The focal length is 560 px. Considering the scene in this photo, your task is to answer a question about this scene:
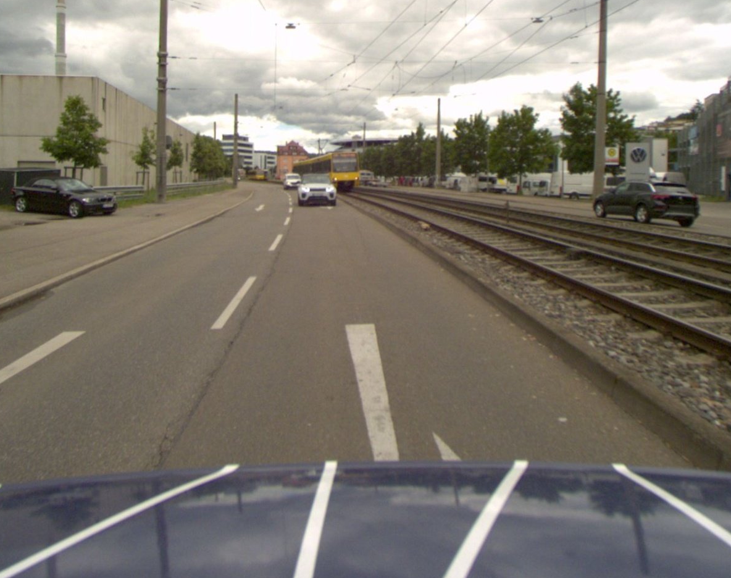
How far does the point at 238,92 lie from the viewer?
61979 mm

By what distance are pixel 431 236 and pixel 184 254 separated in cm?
633

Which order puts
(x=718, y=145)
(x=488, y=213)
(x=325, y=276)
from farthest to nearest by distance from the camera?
(x=718, y=145), (x=488, y=213), (x=325, y=276)

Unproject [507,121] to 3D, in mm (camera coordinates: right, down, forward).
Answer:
(12441, -14732, 48169)

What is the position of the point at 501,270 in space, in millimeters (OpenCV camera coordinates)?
(2298, -373, 9859)

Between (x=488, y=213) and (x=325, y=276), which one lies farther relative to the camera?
(x=488, y=213)

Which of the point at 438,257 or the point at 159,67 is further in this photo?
the point at 159,67

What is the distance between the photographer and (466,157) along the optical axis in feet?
194

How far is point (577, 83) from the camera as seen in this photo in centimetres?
3668

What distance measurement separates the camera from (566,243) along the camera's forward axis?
12756mm

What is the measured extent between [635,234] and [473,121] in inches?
1910

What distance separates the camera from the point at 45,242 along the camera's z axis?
43.2ft

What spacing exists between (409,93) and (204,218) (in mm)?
13254

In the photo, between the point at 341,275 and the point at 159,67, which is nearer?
the point at 341,275

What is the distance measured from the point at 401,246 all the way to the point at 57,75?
29.1 metres

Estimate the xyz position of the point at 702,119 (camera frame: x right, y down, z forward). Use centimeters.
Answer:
(3083, -1562, 5125)

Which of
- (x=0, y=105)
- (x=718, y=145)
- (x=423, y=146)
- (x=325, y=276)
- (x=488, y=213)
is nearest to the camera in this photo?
(x=325, y=276)

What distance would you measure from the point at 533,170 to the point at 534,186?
4.16 meters

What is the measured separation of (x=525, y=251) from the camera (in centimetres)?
1233

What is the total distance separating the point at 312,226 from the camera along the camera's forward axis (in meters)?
17.9

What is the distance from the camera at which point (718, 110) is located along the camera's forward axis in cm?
4550

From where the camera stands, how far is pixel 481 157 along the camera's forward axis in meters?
59.4

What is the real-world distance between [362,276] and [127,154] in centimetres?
3602
